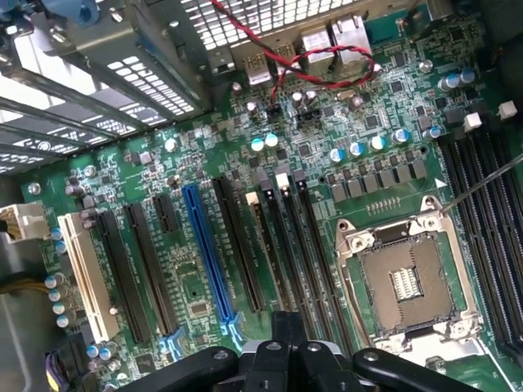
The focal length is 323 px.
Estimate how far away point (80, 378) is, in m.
0.21
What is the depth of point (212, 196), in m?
0.21
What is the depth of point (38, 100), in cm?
13.1
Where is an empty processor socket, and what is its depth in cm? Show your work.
Location: (405, 281)
Opposite edges: (395, 243), (418, 327)
Size in the image = √((418 - 395)² + (327 - 243)²) = 87 px
Physical size ≈ 5.6 cm
Depth = focal length · physical size / size in the image = 323 · 5.6 / 87 = 20.8 cm
